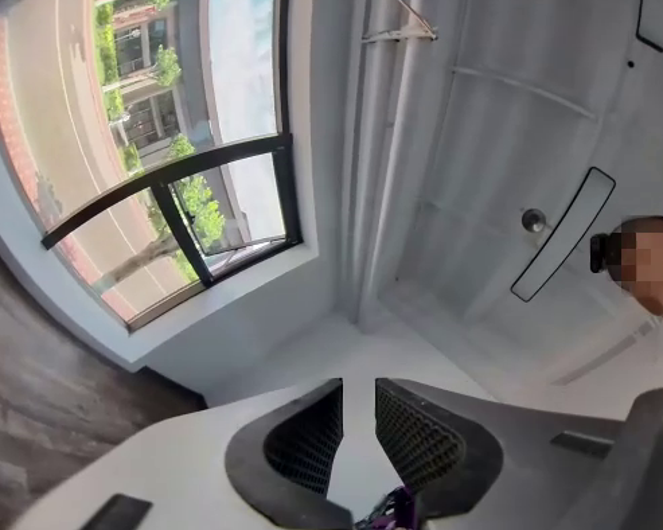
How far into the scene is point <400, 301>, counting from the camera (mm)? approx. 2645 mm
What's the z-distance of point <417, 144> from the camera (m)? approx. 1.555 m
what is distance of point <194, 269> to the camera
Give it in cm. approx. 138.8 cm
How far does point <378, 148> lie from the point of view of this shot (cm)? approx. 104.5 cm
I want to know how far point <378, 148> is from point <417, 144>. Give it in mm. approx. 811 mm
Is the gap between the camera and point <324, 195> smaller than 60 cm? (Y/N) N
